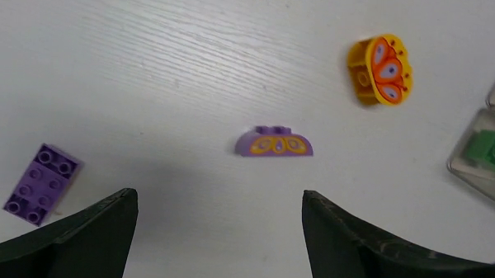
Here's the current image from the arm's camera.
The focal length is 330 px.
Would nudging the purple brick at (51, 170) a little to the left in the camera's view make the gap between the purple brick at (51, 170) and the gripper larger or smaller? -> Larger.
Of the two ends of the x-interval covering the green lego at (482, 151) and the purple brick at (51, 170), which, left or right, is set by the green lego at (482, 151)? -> Right.
